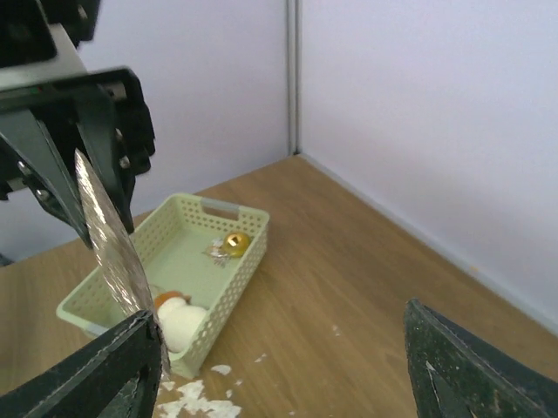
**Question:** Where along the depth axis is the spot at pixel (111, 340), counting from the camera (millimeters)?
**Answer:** 73mm

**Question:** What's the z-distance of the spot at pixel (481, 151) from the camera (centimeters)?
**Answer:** 52.3cm

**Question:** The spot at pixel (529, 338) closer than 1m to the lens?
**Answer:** Yes

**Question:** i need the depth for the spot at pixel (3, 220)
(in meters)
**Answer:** 0.659m

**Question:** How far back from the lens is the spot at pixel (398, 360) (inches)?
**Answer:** 18.8in

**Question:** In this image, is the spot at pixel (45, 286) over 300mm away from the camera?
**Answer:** Yes

